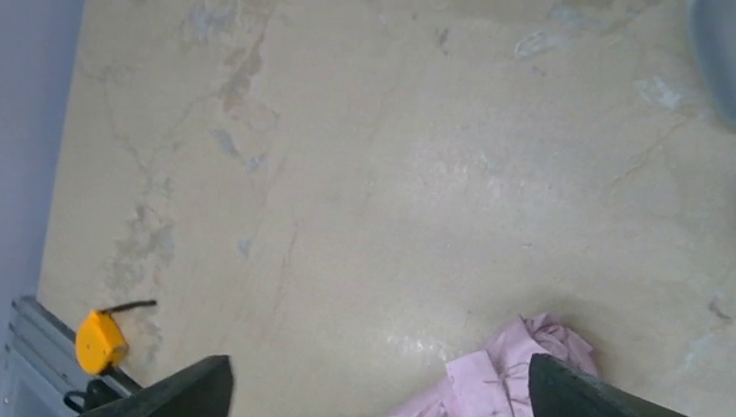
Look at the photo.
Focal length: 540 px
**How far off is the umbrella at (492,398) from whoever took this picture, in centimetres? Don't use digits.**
Twenty-seven centimetres

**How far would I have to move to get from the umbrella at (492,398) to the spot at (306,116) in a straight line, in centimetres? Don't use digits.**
Twenty-five centimetres

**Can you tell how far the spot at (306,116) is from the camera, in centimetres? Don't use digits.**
Forty-three centimetres

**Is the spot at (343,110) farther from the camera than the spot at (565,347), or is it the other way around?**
The spot at (343,110)

